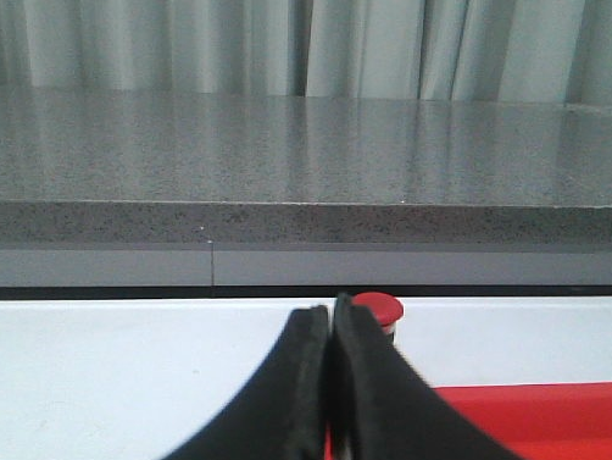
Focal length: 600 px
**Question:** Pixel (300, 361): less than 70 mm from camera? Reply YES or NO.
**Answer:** NO

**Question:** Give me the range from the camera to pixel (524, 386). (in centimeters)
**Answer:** 40.6 cm

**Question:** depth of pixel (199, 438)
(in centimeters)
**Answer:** 7.4 cm

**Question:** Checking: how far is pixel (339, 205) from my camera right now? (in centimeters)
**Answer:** 54.7 cm

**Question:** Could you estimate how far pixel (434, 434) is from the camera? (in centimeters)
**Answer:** 7.4 cm

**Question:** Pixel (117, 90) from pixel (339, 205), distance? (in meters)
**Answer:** 0.740 m

